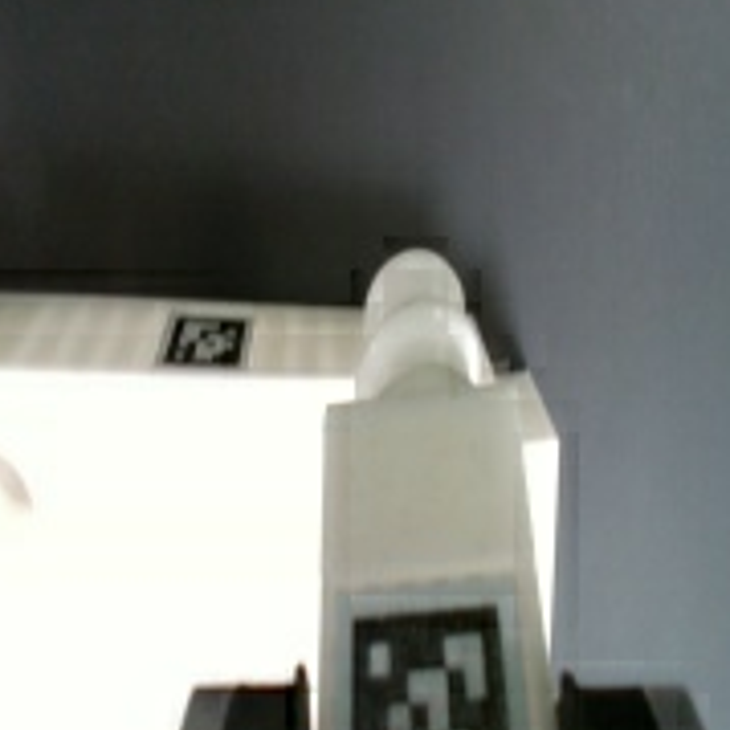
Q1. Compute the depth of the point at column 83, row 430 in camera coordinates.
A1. The distance between the lens and the point at column 83, row 430 is 206 mm.

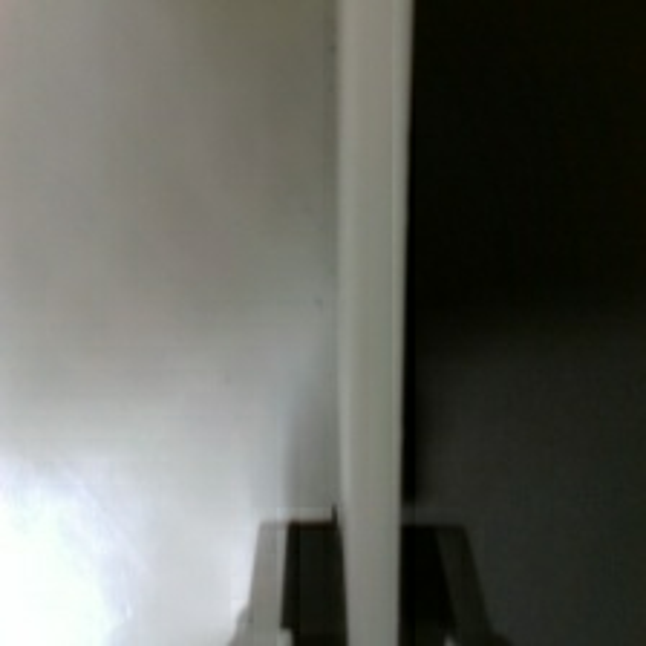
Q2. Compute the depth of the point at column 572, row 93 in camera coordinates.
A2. The distance between the lens and the point at column 572, row 93 is 82 mm.

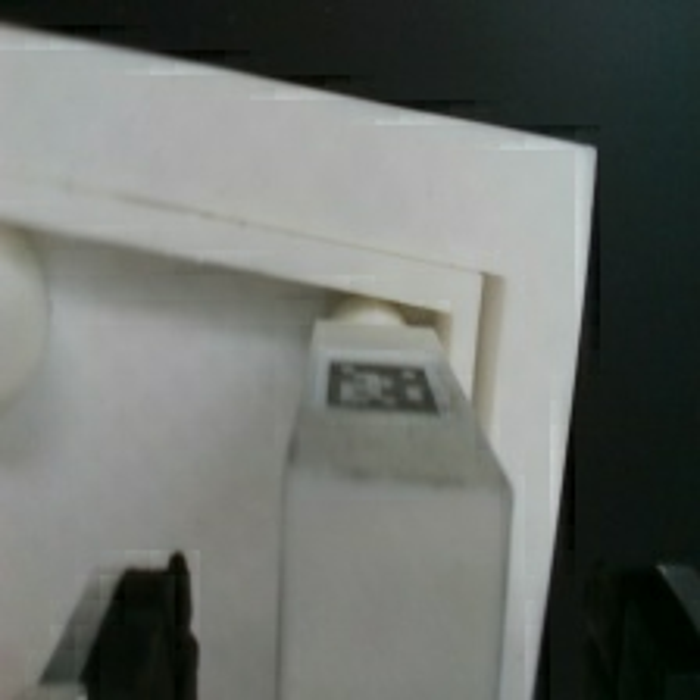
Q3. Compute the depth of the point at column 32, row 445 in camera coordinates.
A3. The distance between the lens and the point at column 32, row 445 is 158 mm.

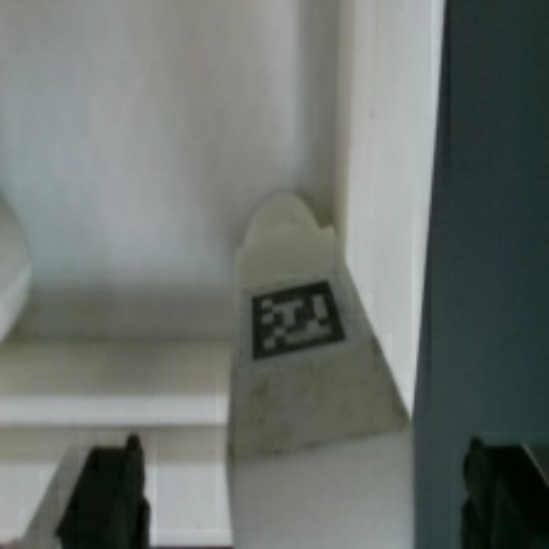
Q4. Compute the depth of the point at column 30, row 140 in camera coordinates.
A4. The distance between the lens and the point at column 30, row 140 is 144 mm.

